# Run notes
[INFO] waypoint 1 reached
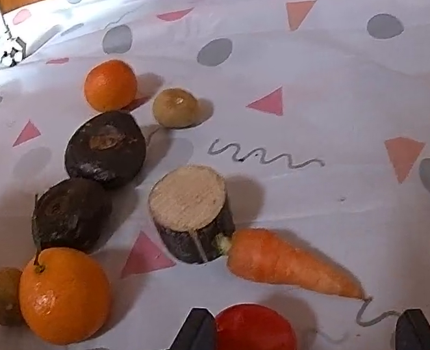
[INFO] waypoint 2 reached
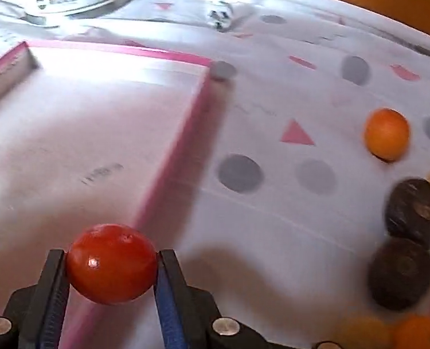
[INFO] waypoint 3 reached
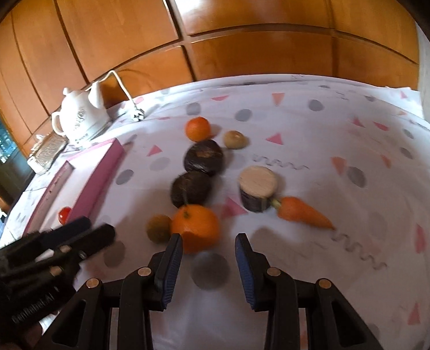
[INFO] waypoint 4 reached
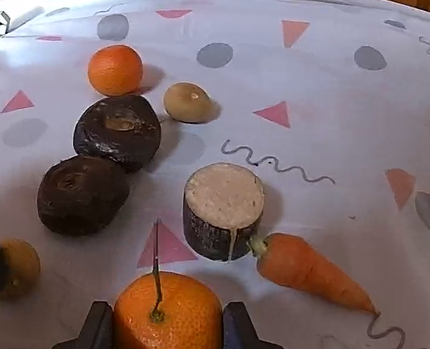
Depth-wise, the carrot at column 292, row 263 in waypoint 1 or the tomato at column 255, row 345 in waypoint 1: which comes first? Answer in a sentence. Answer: Out of the carrot at column 292, row 263 in waypoint 1 and the tomato at column 255, row 345 in waypoint 1, closest to the camera is the tomato.
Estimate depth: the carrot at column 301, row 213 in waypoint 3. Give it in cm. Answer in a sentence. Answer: The z-distance from the camera to the carrot at column 301, row 213 in waypoint 3 is 13.5 centimeters.
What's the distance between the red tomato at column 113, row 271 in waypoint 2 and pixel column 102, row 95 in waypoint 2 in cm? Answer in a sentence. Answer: The direct distance between the red tomato at column 113, row 271 in waypoint 2 and pixel column 102, row 95 in waypoint 2 works out to 20.3 centimeters.
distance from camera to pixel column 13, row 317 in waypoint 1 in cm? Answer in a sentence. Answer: Pixel column 13, row 317 in waypoint 1 appears at a camera distance of 15.7 centimeters.
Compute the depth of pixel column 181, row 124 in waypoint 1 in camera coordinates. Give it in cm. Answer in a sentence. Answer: Pixel column 181, row 124 in waypoint 1 sits 24.5 centimeters from the camera.
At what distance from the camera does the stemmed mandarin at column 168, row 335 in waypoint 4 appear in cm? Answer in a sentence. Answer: The camera depth at the stemmed mandarin at column 168, row 335 in waypoint 4 is 10.5 centimeters.
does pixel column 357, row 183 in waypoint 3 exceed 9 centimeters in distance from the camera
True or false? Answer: True.
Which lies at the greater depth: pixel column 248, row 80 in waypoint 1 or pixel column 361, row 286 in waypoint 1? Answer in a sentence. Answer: Between pixel column 248, row 80 in waypoint 1 and pixel column 361, row 286 in waypoint 1, the one lying at greater depth is pixel column 248, row 80 in waypoint 1.
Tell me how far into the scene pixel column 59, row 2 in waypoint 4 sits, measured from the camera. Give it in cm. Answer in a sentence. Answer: In camera coordinates, pixel column 59, row 2 in waypoint 4 has a depth of 41.3 centimeters.
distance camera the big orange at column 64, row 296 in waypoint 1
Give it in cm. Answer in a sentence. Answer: Along the camera's viewing axis, the big orange at column 64, row 296 in waypoint 1 is 14.1 centimeters out.
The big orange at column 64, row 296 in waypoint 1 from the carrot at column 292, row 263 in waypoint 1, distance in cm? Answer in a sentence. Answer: distance from the big orange at column 64, row 296 in waypoint 1 to the carrot at column 292, row 263 in waypoint 1 is roughly 9.0 centimeters
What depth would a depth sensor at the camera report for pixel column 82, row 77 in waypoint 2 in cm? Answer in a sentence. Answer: The range from the camera to pixel column 82, row 77 in waypoint 2 is 29.0 centimeters.
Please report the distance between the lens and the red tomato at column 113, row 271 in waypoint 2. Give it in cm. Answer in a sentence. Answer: Relative to the camera, the red tomato at column 113, row 271 in waypoint 2 sits at a depth of 10.5 centimeters.
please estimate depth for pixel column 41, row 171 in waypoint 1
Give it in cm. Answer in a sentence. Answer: Measured from the camera, pixel column 41, row 171 in waypoint 1 is 24.9 centimeters away.
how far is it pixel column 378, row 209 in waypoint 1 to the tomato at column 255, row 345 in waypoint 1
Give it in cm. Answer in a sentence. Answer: The segment joining pixel column 378, row 209 in waypoint 1 and the tomato at column 255, row 345 in waypoint 1 has a length of 9.0 centimeters.
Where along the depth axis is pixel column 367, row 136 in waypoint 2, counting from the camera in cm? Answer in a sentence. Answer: Measured from the camera, pixel column 367, row 136 in waypoint 2 is 25.8 centimeters away.
